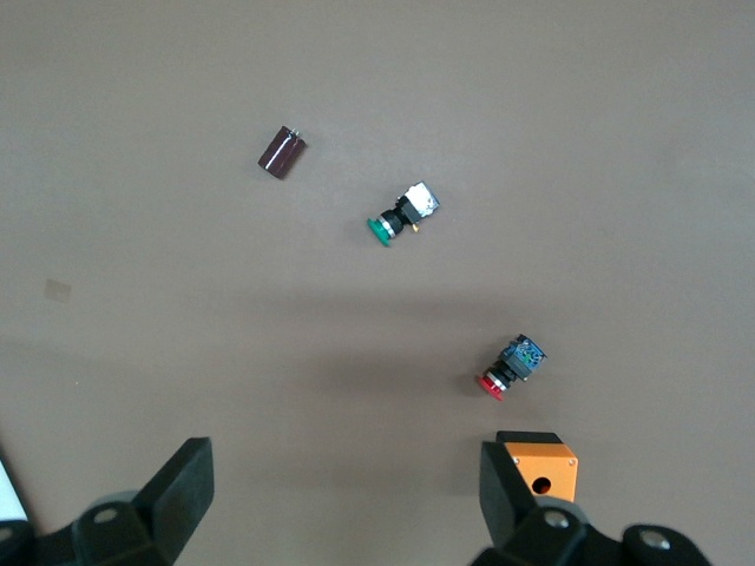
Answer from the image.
right shift needed to reach the dark cylindrical capacitor at <284, 150>?
No.

What depth would a depth sensor at the camera report for the dark cylindrical capacitor at <284, 150>? Roughly is fine.
Roughly 50 centimeters.

To point my fingers straight at the dark cylindrical capacitor at <284, 150>, up or down in my image?
Up.

